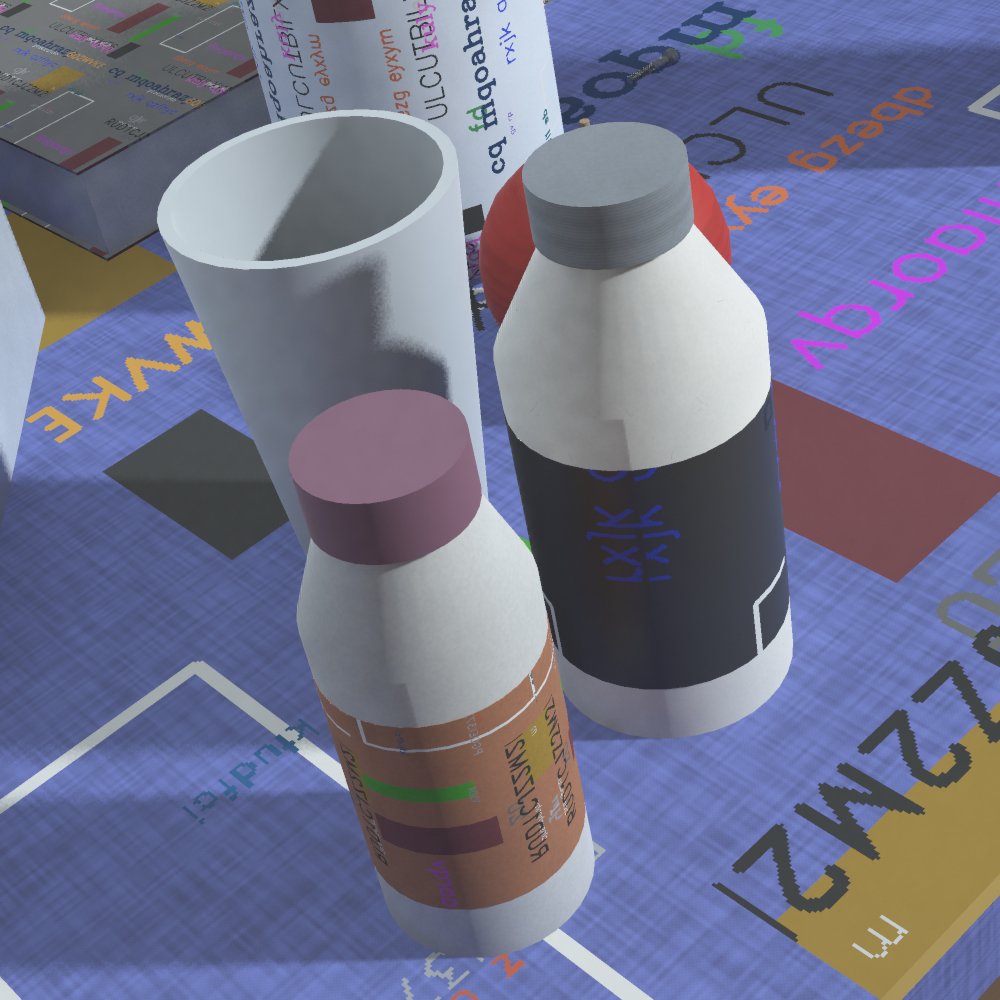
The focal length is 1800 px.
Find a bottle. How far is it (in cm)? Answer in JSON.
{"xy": [438, 678], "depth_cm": 29.9}
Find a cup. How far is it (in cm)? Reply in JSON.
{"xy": [334, 299], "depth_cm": 36.4}
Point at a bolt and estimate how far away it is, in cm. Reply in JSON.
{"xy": [666, 59], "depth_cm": 61.4}
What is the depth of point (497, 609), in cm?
30.1
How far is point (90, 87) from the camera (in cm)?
60.4
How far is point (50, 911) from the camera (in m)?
0.373
